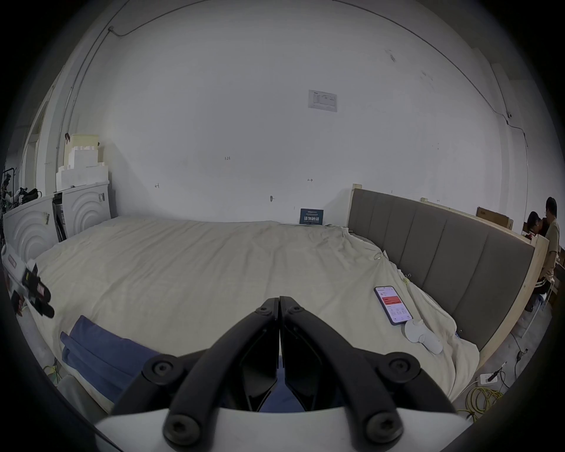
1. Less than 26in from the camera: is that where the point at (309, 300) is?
yep
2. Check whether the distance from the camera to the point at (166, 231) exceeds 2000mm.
nope
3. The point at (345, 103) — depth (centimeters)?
100.7cm
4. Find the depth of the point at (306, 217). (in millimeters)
1249mm
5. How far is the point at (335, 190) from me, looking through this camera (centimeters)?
120.4cm
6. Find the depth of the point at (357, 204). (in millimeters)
1020mm
